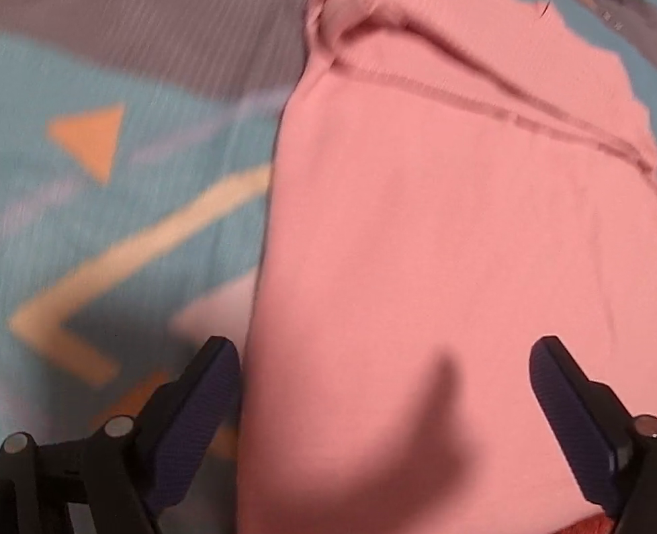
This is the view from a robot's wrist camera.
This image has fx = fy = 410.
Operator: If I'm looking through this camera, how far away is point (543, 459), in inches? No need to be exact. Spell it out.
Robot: Six inches.
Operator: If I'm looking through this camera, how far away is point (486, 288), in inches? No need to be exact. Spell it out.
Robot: Seven inches.
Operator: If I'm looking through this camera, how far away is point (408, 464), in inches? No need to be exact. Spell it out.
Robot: Five inches.
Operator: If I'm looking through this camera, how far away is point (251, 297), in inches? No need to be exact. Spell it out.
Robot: Five inches.
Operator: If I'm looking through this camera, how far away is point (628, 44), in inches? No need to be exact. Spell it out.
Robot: Eighteen inches.
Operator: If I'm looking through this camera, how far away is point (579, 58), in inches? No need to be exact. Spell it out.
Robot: Twelve inches.
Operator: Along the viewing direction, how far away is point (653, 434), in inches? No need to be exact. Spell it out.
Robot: Two inches.
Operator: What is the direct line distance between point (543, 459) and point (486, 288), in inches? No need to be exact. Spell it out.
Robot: Three inches.
